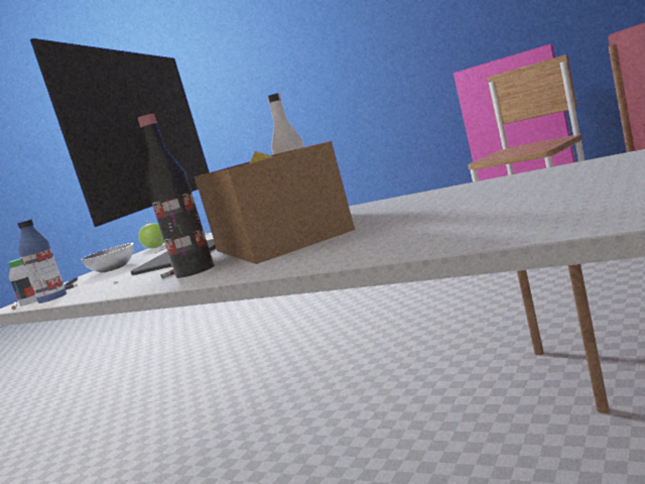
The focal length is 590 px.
[request] How long would a straight line from the bowl at <109, 259> to the bottle at <174, 206> be in inches? Roughly is fine. Number only.
[reply] 17
[request] quick check: the bowl at <109, 259> or the bottle at <174, 206> closer to cam?
[reply] bottle
[request] depth from camera for the spot at <210, 214>
(Unit: inches) Roughly is fine. Number only.
[reply] 49
[request] Along the viewing direction, how far away is the spot at <246, 253> in inches? Roughly is fine. Number only.
[reply] 42
[request] Which is at less depth: the spot at <265, 170> or the spot at <204, 355>?
[reply] spot at <265, 170>
[request] For the log: distance between the spot at <302, 197> and the spot at <265, 170> in inches? Roughly is fine. Number only.
[reply] 3
[request] What distance separates the spot at <302, 197> from the camera in inches? Roughly is fine. Number only.
[reply] 42
[request] Could you check which is nearer to the camera, the spot at <287, 195> or the spot at <389, 419>?
[reply] spot at <287, 195>
